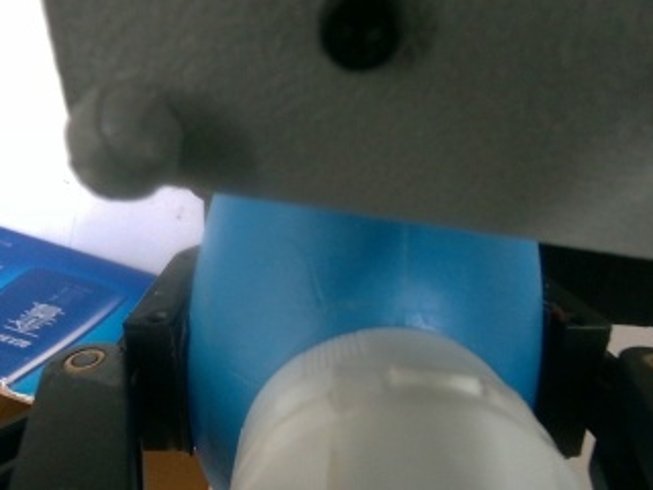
Is the spot at (488, 431) or the spot at (213, 327) the nearer one?
Answer:
The spot at (488, 431).
Based on this photo, what's the distance between the spot at (543, 337) and the spot at (488, 431)?
Answer:
3.7cm.
Need depth of the spot at (111, 380) from the camera.
Answer:
6.4cm.
